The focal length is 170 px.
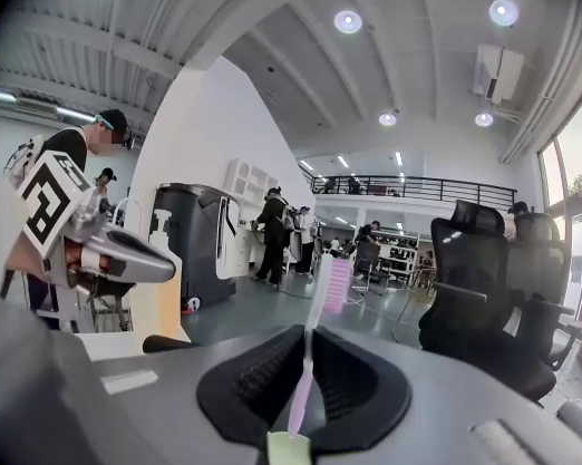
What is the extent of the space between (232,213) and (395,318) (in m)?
2.263

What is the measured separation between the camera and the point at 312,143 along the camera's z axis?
6848 mm

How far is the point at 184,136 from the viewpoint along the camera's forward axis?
1947 millimetres

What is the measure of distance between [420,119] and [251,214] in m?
6.296

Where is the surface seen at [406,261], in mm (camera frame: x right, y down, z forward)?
(3565, 871, 4459)

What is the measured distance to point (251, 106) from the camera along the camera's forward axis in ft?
8.981

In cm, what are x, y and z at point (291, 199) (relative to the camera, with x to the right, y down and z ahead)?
(0.8, -80.0, 399.9)

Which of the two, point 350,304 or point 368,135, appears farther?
point 368,135

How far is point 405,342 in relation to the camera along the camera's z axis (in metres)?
1.160

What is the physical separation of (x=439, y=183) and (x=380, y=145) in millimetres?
2477

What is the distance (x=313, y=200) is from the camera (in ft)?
15.932

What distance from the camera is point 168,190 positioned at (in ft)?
4.145

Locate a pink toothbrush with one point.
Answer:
(333, 280)

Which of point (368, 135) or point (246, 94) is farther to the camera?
point (368, 135)

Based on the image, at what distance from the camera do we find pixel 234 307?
1.487m

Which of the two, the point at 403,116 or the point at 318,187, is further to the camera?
the point at 318,187

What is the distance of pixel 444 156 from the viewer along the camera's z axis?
3.975m

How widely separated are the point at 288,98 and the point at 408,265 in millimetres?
6988
